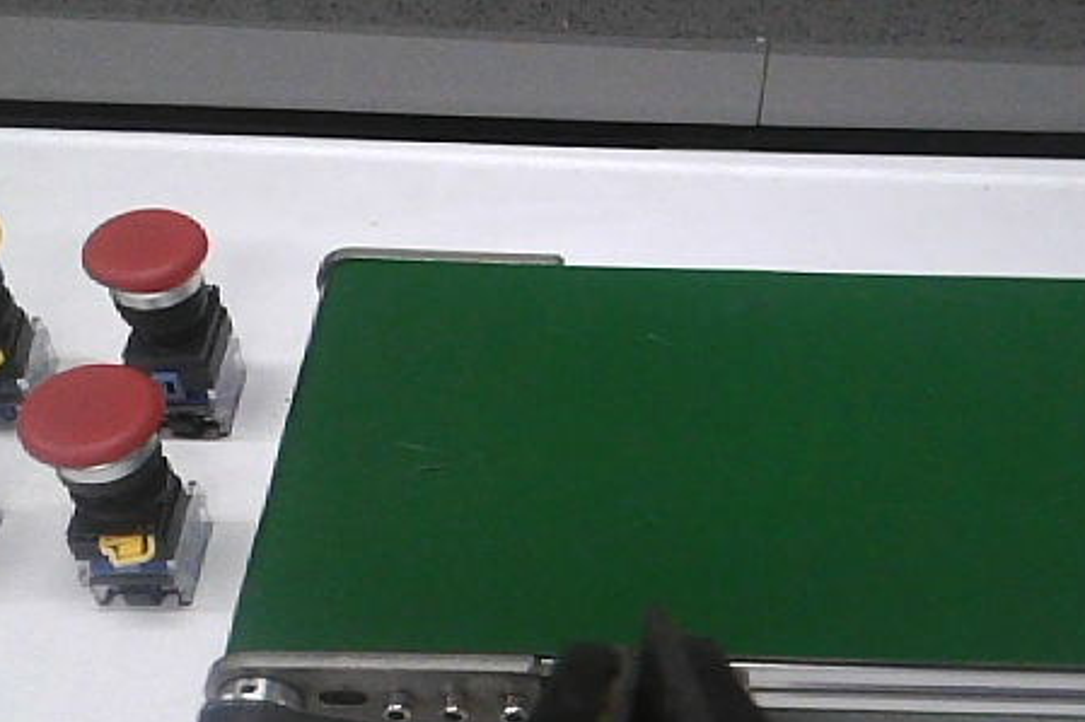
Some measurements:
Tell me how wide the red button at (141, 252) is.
3.7 cm
